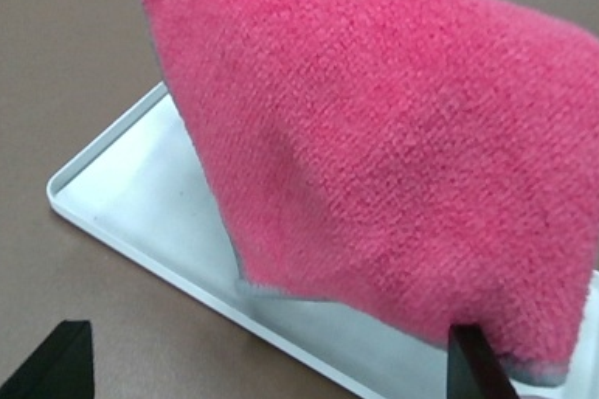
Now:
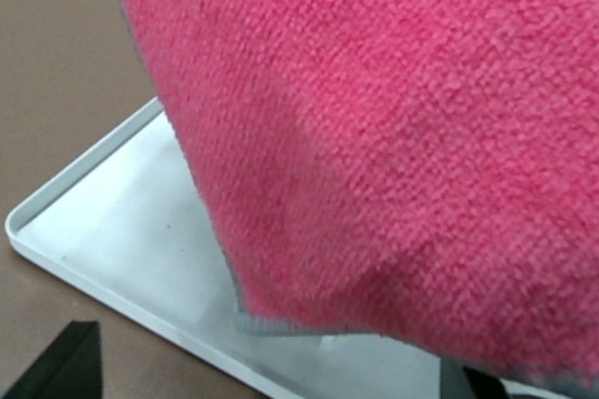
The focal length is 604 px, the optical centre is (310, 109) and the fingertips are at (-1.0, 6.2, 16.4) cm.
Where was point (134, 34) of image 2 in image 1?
[161, 63]
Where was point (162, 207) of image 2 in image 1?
[176, 175]
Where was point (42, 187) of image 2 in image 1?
[76, 156]
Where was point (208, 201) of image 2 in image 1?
[219, 198]
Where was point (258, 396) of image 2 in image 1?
[254, 338]
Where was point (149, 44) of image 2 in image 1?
[175, 74]
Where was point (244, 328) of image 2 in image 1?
[244, 291]
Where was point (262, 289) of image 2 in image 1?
[260, 265]
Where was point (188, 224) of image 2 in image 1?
[198, 192]
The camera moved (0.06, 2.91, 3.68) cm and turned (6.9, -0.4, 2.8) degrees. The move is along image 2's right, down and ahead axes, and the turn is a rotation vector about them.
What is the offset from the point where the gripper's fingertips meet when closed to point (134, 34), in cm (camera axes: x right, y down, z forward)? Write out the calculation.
Match in image 1: (161, 63)
Lens distortion: small
Corrected for the turn = (161, 63) rotated by (-6.9, 0.4, -2.8) degrees = (165, 143)
Disparity in y = 143 − 34 = 109 px
Pixels from centre = 143 − 109 = 34 px
Depth = (focal length × move down − pixels from centre × move ahead) ÷ disparity = (604 × 2.91 − 34 × 3.68) ÷ 109 = (1757.64 − 125.12) ÷ 109 = 1632.52 ÷ 109 = 15.0 cm
Right of the camera = (x − centre x) × depth ÷ focal length = (134 − 310) × 15.0 ÷ 604 = -4.4 cm
Down from the camera = (y − centre y) × depth ÷ focal length = (34 − 109) × 15.0 ÷ 604 = -1.9 cm
Offset = (right, down, depth) − fingertips = (-4.4, -1.9, 15.0) − (-1.0, 6.2, 16.4) = (-3.4, -8.1, -1.4) cm
Between the fingers? no
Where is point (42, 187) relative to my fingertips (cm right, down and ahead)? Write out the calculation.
Match in image 1: (76, 156)
Lens distortion: small
Corrected for the turn = (76, 156) rotated by (-6.9, 0.4, -2.8) degrees = (81, 242)
Disparity in y = 242 − 187 = 55 px
Pixels from centre = 242 − 109 = 133 px
Depth = (focal length × move down − pixels from centre × move ahead) ÷ disparity = (604 × 2.91 − 133 × 3.68) ÷ 55 = (1757.64 − 489.44) ÷ 55 = 1268.2 ÷ 55 = 23.1 cm
Right of the camera = (x − centre x) × depth ÷ focal length = (42 − 310) × 23.1 ÷ 604 = -10.2 cm
Down from the camera = (y − centre y) × depth ÷ focal length = (187 − 109) × 23.1 ÷ 604 = 3.0 cm
Offset = (right, down, depth) − fingertips = (-10.2, 3.0, 23.1) − (-1.0, 6.2, 16.4) = (-9.2, -3.2, 6.7) cm
Between the fingers? no
